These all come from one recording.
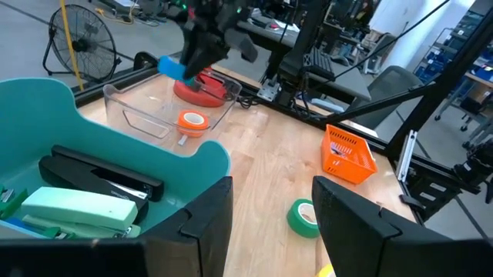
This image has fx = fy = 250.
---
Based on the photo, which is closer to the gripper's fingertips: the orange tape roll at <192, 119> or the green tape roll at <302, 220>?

the green tape roll

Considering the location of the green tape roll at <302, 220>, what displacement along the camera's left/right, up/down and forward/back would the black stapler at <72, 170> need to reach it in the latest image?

30.8 centimetres to the right, 8.7 centimetres down, 7.7 centimetres forward

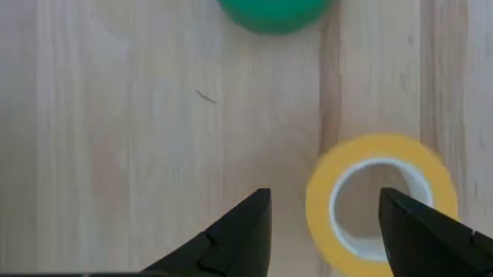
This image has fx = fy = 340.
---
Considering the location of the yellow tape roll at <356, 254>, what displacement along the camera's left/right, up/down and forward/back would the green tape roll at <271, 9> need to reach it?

3.4 centimetres to the right, 9.8 centimetres down, 0.0 centimetres forward

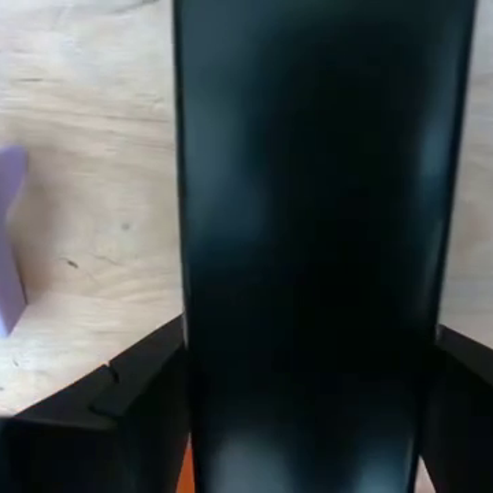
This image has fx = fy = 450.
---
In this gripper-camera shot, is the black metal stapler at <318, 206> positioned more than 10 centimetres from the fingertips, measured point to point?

no

